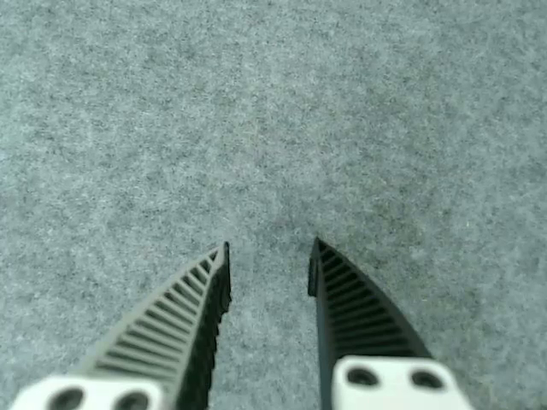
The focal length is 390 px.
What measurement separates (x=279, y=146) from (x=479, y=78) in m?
0.118

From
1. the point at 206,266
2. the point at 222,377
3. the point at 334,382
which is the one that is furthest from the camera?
the point at 222,377

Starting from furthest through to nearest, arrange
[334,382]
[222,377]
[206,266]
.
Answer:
[222,377] → [206,266] → [334,382]

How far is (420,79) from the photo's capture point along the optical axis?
8.25 inches

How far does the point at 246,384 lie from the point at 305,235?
75 mm

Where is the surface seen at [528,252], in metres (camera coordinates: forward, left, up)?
(0.209, -0.141, -0.028)

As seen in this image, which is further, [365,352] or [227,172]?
[227,172]

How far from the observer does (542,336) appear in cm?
21.2

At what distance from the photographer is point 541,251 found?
0.209 meters

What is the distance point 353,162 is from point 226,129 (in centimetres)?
6.7

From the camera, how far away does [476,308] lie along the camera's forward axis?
20.8 cm

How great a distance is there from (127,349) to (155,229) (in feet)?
0.336

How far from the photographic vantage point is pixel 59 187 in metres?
0.181

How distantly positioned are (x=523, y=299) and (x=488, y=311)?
0.070 feet

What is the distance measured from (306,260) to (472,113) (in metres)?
0.121

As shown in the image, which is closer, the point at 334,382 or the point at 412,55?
the point at 334,382

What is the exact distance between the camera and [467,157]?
0.207 meters

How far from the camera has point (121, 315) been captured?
17.6cm

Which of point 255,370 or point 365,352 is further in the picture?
point 255,370

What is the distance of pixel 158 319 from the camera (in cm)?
9.6

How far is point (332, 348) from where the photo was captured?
3.37 inches

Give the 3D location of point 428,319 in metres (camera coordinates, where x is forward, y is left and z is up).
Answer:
(0.202, -0.085, -0.062)

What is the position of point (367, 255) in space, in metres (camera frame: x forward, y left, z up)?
(0.198, -0.052, -0.028)
